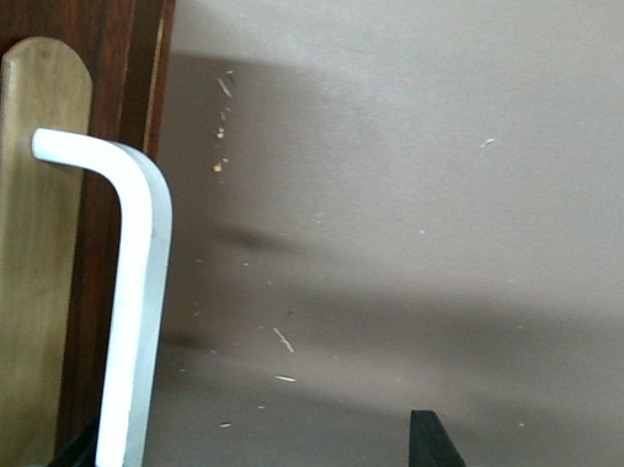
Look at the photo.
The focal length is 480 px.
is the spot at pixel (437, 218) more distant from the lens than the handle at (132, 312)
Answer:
Yep.
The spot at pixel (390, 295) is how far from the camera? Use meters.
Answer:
0.257
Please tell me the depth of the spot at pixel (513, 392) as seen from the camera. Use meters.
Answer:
0.252
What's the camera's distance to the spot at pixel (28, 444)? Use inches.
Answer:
5.1
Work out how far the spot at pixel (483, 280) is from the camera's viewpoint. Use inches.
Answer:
9.8
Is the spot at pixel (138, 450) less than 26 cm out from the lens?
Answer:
Yep.
